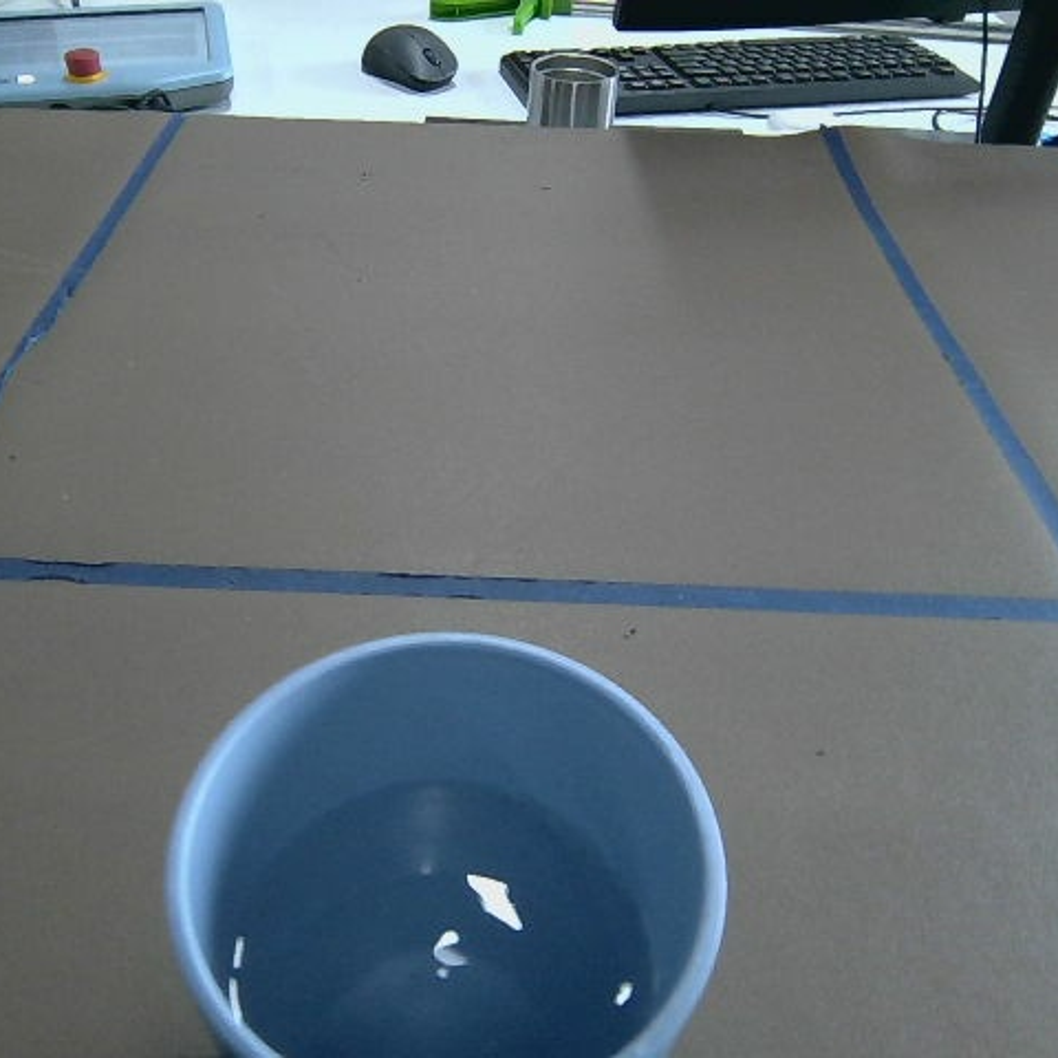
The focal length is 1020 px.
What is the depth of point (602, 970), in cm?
18.6
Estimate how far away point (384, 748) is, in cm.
18.3
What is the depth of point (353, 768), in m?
0.18
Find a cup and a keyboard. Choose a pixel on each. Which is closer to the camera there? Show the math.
Cup: at (448, 847), depth ≈ 19.9 cm
Keyboard: at (801, 71), depth ≈ 97.2 cm
Compare the depths: 19.9 < 97.2
Answer: cup
